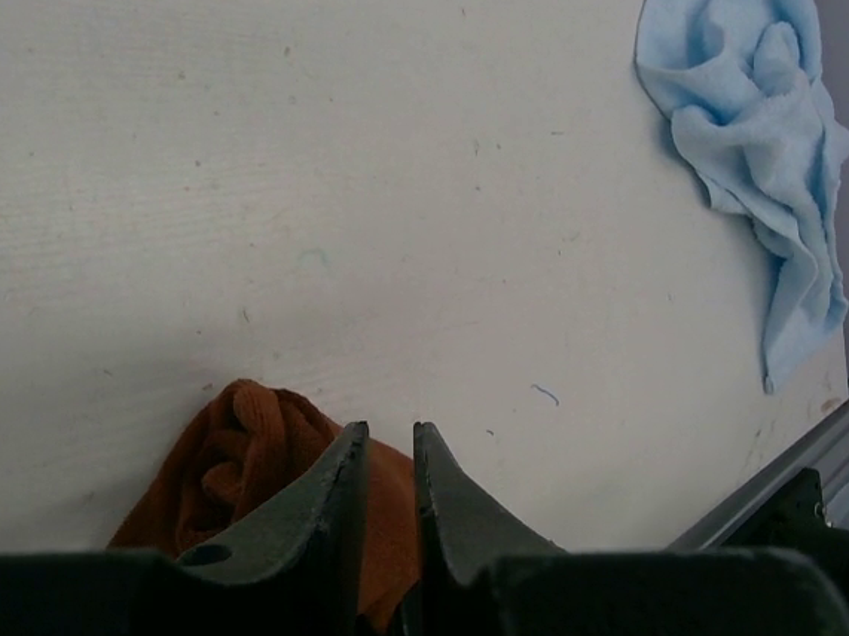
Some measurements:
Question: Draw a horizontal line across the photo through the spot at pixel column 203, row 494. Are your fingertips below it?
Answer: no

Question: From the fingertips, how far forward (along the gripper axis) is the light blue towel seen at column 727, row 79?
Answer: 26.7 cm

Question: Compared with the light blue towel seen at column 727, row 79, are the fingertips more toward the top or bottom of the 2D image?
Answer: bottom

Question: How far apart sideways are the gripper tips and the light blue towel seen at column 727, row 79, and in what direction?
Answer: 19.5 cm to the right

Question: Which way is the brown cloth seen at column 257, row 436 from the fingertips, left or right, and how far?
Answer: 4.1 cm to the left

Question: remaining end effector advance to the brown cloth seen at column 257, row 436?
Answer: 1.1 cm

